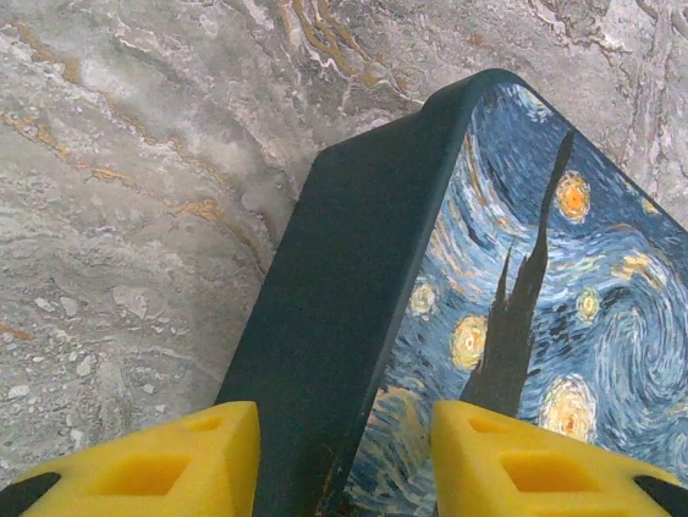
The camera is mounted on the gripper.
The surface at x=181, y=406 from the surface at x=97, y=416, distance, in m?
Around 0.023 m.
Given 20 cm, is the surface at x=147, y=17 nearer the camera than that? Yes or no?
Yes.
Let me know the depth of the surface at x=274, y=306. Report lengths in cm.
Around 13.8 cm.
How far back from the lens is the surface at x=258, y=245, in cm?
Around 15.5 cm.
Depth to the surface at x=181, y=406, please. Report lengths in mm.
Around 143 mm.
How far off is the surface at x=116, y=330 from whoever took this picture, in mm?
Around 133 mm.
